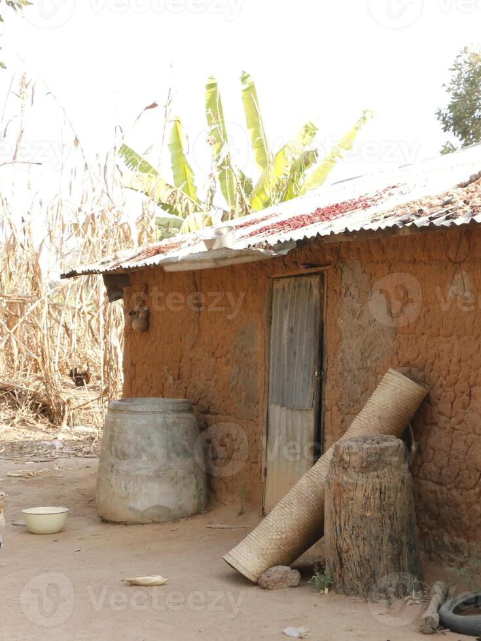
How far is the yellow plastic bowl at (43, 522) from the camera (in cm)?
709.0
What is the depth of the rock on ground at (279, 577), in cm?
537.1
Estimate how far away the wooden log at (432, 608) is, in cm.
453.1
